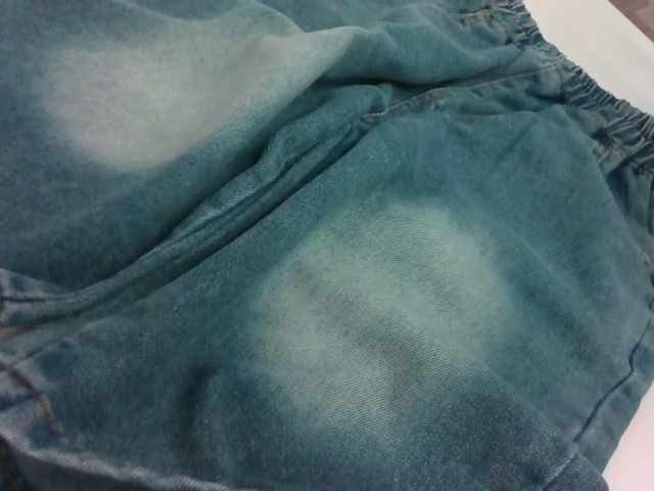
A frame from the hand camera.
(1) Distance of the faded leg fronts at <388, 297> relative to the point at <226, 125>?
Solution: roughly 106 mm
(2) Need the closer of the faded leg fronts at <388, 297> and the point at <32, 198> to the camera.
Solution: the point at <32, 198>
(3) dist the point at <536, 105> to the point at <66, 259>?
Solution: roughly 348 mm
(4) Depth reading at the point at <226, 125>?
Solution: roughly 275 mm
